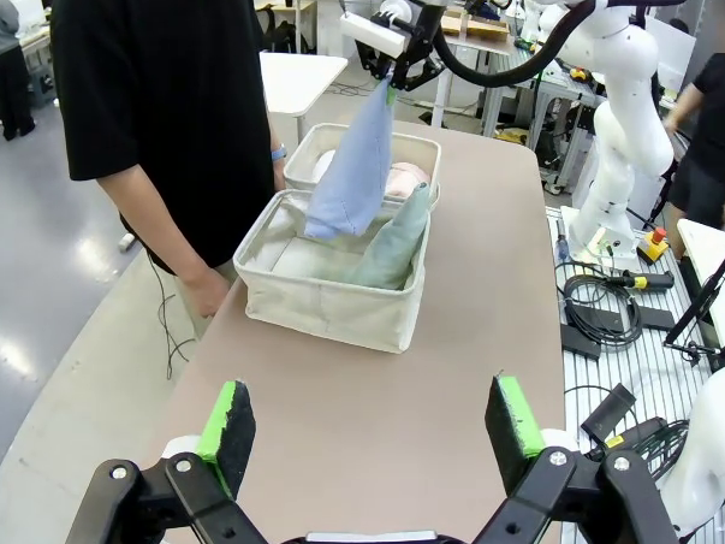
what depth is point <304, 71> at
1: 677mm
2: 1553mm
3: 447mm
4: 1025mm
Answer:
2
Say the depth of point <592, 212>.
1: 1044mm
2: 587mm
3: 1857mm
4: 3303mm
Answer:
1
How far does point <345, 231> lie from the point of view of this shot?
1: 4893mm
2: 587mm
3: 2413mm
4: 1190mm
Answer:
2
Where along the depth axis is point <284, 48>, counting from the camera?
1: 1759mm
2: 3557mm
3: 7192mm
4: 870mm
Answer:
2
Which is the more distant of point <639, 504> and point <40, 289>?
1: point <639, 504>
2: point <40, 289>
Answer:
2
